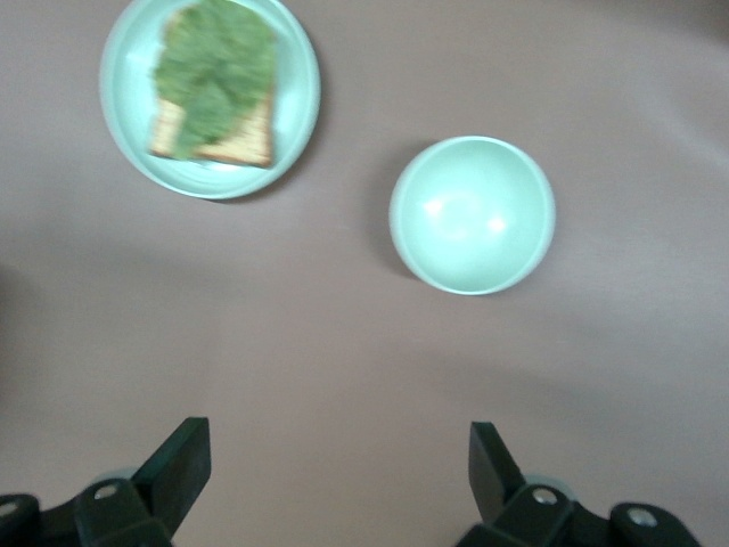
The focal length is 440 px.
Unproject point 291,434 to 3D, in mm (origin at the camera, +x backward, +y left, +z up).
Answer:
(-464, 81, -165)

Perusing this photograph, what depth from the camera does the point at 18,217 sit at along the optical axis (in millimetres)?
448

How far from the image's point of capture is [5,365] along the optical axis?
467mm

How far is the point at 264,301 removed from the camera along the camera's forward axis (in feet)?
1.472

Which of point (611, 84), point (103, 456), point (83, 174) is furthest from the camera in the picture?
point (103, 456)

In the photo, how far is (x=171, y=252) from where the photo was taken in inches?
17.59

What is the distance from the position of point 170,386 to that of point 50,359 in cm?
13.2

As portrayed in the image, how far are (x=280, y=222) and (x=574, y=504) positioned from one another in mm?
378

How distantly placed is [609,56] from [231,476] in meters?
0.566

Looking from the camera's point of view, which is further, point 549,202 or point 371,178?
point 371,178

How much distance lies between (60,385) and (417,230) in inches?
16.15

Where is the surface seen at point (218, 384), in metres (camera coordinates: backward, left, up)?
(-0.461, 0.157, -0.111)

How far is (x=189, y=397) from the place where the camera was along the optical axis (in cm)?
46.3

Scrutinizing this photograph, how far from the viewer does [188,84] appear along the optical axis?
1.300ft

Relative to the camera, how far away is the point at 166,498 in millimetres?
119

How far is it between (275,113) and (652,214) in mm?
377

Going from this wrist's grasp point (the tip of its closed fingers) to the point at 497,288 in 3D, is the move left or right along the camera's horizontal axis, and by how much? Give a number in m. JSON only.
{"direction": "right", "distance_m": 0.123}

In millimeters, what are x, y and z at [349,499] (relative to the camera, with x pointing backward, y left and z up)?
(-470, 20, -237)

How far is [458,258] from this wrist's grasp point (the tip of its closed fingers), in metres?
0.282

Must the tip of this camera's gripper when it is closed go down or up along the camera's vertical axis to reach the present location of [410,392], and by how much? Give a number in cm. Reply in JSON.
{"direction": "down", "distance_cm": 5.5}

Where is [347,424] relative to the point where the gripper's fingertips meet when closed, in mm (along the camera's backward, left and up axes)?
(-296, 11, -90)

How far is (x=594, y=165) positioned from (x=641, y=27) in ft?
0.428

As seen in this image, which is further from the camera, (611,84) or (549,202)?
(611,84)

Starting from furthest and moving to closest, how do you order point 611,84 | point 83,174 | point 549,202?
point 83,174
point 611,84
point 549,202

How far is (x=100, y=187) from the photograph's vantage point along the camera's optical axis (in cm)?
44.2

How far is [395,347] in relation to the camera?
0.449 metres

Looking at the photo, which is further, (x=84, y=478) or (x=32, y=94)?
(x=84, y=478)
